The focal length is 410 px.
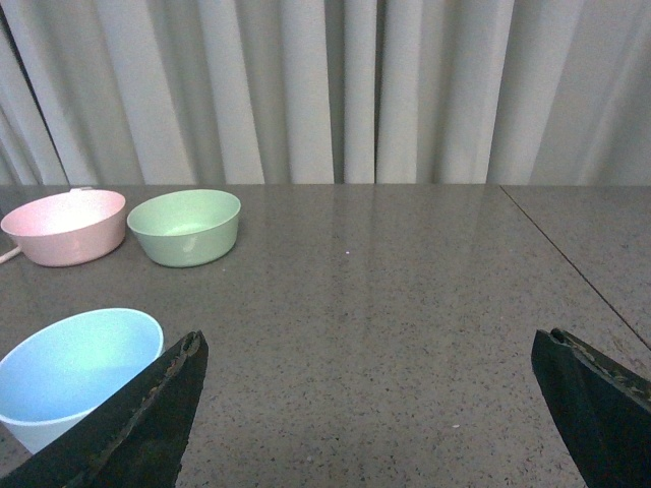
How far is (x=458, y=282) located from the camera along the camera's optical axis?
1.295ft

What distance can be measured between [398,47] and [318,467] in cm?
50.1

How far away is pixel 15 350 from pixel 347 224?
14.33 inches

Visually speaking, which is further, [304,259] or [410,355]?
[304,259]

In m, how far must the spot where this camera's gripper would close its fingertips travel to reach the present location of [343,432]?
0.18

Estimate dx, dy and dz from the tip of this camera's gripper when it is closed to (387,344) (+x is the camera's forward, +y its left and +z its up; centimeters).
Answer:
(22.1, -4.1, -5.3)

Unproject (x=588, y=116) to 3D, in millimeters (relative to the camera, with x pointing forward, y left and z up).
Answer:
(599, -392, 198)

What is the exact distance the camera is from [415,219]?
1.701ft

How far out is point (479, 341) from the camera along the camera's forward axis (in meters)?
0.32

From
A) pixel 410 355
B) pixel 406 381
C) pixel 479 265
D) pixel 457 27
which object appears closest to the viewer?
pixel 406 381

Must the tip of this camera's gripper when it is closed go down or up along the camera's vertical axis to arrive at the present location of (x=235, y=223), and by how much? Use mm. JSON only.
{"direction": "up", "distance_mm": 50}

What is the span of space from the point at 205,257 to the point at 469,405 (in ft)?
0.93

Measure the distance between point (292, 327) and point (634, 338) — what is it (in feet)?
0.91

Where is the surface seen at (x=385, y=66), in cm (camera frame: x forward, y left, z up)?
(55.2, -8.1, 25.0)

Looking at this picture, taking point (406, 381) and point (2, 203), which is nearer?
point (406, 381)

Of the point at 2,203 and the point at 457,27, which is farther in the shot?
the point at 2,203

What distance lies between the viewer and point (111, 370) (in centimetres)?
25.0

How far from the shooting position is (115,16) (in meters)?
0.52

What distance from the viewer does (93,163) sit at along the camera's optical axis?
2.101 feet

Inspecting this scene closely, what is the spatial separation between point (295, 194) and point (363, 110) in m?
0.15

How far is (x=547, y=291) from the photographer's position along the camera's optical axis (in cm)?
38.0

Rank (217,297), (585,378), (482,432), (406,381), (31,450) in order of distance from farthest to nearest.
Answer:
(217,297) → (406,381) → (482,432) → (31,450) → (585,378)

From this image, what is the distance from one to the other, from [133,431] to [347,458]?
20.0cm

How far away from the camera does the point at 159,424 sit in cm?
7.6

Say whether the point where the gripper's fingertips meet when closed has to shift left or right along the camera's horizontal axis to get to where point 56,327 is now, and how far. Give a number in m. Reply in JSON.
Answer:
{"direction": "left", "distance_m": 0.159}

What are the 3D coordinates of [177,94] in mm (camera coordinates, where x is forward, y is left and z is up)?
(587, 216, 226)

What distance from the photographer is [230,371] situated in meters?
0.30
